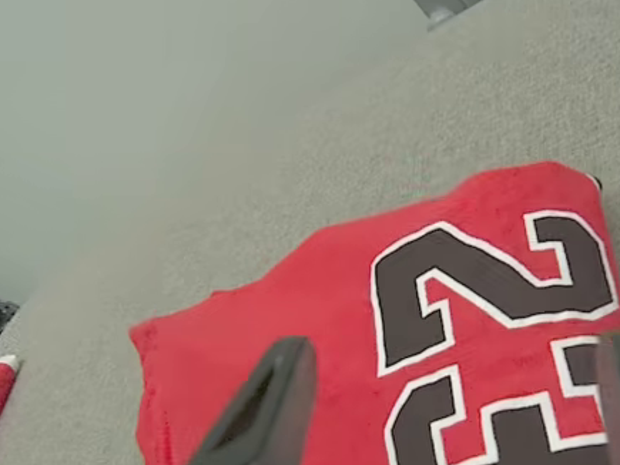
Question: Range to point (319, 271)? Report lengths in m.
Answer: Point (319, 271) sits about 0.270 m away.

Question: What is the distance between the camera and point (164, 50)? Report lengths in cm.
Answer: The camera is 88.1 cm from point (164, 50).

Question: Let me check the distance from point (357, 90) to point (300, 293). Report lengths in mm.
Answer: It's about 236 mm.

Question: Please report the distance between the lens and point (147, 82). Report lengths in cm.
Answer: Roughly 92.1 cm from the viewpoint.

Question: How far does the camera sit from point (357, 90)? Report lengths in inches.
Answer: I'd say 18.7 in.

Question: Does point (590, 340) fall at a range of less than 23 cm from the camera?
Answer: Yep

